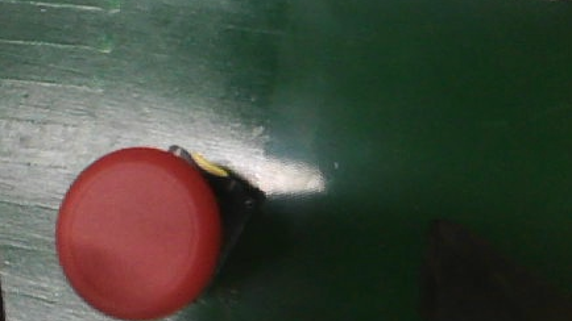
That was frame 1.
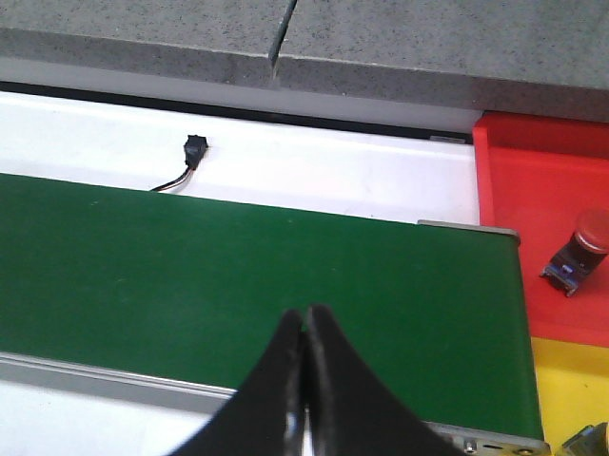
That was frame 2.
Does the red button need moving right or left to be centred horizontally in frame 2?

left

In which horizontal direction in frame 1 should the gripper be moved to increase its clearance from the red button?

right

